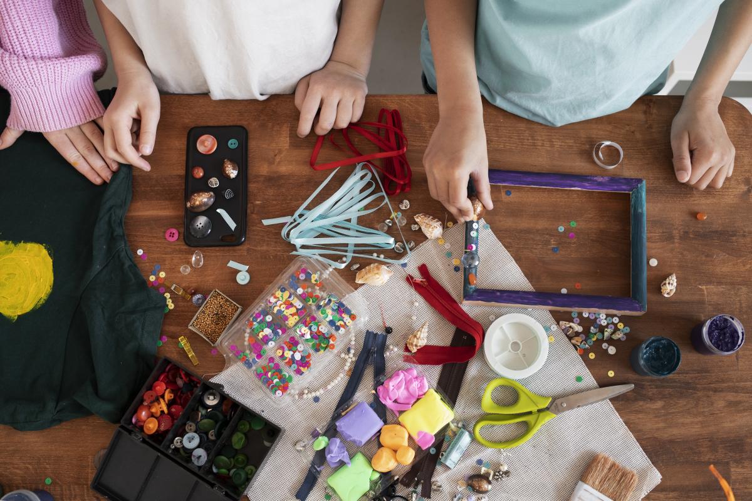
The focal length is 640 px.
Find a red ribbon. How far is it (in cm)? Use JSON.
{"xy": [386, 151], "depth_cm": 74.3}
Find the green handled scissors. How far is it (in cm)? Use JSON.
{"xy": [533, 409], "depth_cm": 70.3}
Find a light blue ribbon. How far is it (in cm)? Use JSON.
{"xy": [341, 222], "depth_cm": 74.0}
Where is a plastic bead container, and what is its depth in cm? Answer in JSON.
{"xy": [294, 330], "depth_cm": 72.6}
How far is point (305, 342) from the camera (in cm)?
72.5
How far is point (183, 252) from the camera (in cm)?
74.1
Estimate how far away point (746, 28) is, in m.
0.705
